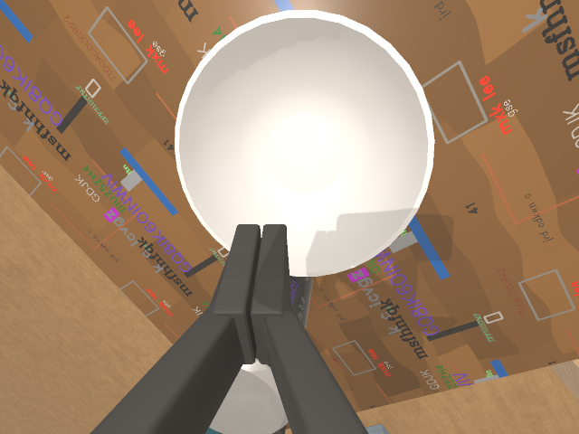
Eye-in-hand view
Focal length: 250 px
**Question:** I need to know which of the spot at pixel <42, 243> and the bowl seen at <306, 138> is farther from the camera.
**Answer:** The spot at pixel <42, 243>.

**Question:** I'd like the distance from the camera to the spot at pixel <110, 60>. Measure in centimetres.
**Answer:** 19.9cm.

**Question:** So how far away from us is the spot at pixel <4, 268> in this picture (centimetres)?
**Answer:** 151.1cm.

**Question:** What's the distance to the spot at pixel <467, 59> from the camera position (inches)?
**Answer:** 6.3in.

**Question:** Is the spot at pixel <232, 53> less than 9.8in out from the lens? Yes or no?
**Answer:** Yes.

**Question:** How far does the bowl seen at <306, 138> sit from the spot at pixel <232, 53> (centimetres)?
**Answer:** 7.4cm.

